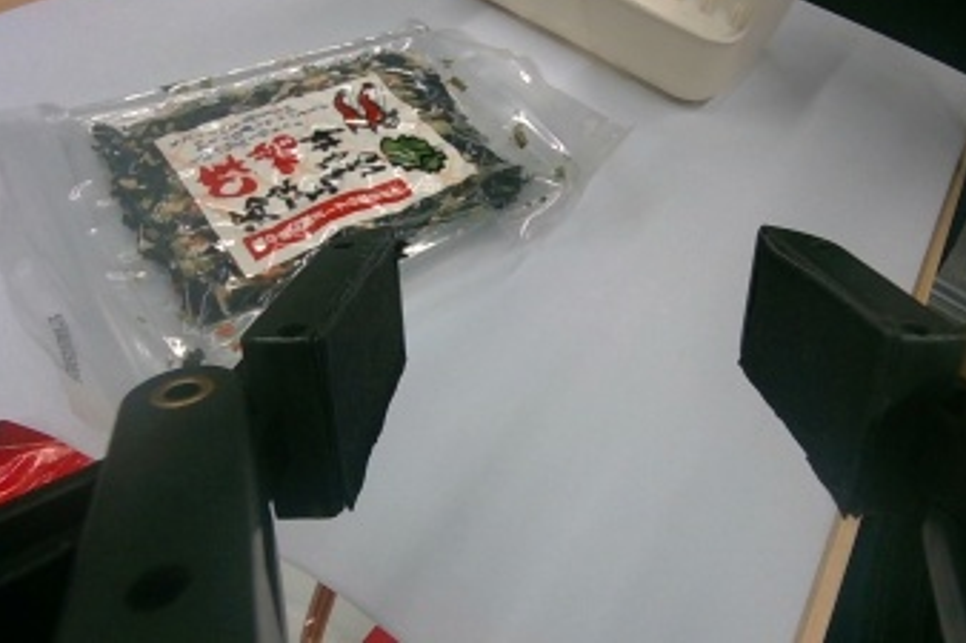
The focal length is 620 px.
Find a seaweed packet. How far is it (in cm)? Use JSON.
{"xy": [401, 132], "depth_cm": 32.2}
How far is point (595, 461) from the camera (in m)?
0.25
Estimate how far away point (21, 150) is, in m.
0.28
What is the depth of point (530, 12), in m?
0.42
